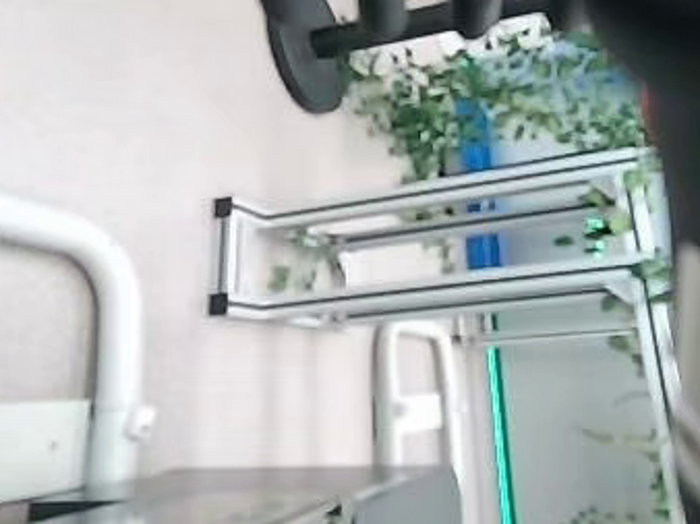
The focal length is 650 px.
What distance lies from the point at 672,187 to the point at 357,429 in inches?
46.66

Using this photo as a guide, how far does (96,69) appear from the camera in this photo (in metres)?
0.824

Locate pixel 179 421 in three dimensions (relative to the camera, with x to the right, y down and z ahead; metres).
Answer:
(-0.199, 0.190, 0.846)

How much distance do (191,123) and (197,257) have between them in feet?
0.639

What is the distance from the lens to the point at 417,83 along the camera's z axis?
1574 millimetres

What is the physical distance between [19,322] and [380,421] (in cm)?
71.8

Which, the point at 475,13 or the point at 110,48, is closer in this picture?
the point at 475,13

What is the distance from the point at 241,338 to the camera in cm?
97.3

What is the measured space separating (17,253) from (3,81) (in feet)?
0.583

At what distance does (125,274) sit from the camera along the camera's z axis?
74.2cm

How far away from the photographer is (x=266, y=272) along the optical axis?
103.1 cm

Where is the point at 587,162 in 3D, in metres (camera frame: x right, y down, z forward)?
(0.314, -0.132, 0.817)

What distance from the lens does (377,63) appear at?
1539mm

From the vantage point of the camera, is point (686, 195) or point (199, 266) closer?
point (686, 195)

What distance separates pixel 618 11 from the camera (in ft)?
0.222

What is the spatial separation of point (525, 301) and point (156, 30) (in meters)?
0.629

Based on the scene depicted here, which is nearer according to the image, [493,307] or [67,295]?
[67,295]

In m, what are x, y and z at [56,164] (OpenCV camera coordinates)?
(-0.307, -0.107, 0.756)

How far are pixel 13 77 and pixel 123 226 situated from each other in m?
0.192

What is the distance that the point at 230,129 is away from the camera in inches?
40.79

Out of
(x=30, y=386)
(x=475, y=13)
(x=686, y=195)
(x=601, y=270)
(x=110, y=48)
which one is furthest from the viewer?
(x=110, y=48)

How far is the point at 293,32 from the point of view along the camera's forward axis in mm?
1205

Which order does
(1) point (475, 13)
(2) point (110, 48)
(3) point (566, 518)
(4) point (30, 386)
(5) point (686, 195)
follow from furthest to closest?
(3) point (566, 518) → (2) point (110, 48) → (4) point (30, 386) → (1) point (475, 13) → (5) point (686, 195)
